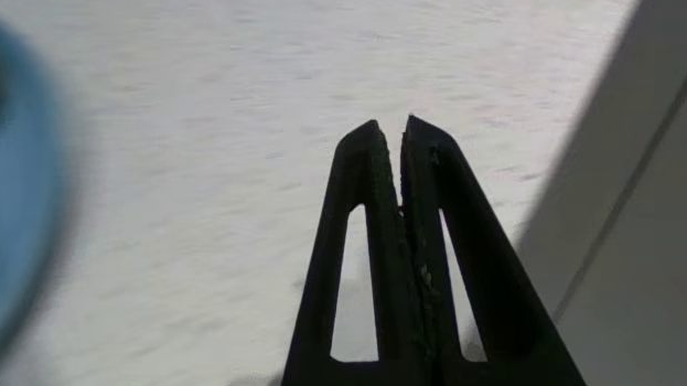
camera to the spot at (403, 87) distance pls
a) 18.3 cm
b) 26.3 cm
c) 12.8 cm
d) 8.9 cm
b
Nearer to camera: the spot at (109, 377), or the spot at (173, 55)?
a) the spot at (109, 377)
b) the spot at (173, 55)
a
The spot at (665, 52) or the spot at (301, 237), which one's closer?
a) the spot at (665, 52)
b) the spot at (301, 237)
b
